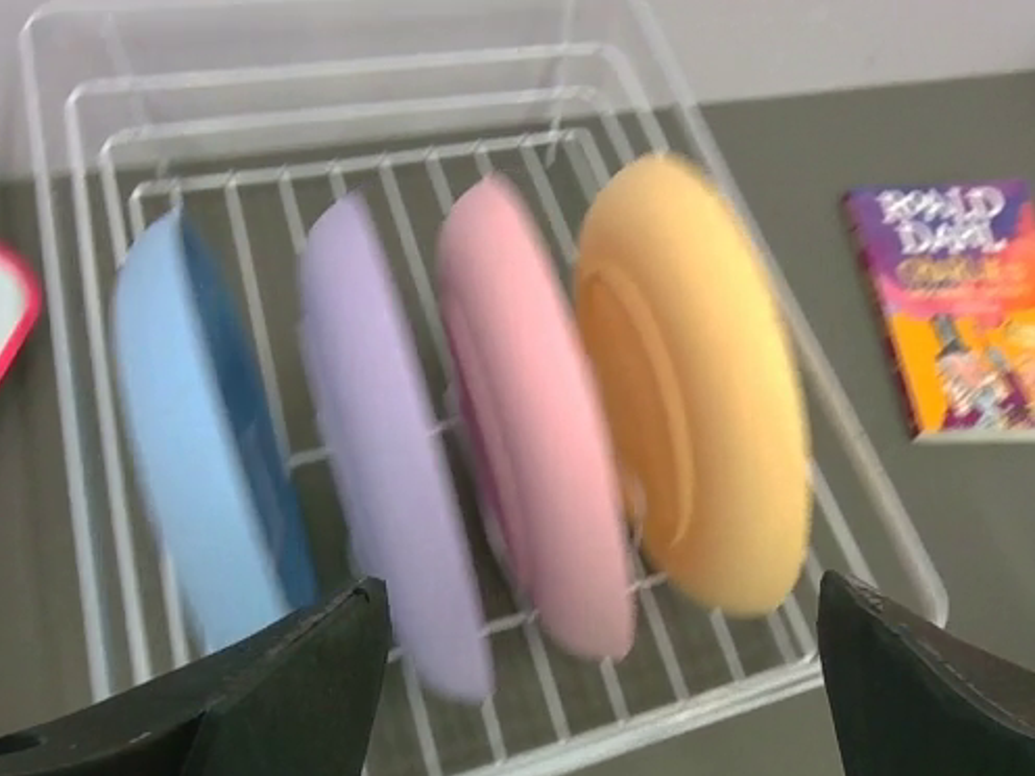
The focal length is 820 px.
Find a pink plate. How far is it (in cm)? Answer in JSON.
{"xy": [545, 472], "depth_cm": 25.2}
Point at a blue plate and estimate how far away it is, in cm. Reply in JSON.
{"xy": [220, 497], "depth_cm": 22.4}
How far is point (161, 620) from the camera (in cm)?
38.2
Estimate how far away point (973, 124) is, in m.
0.642
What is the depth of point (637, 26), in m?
0.523
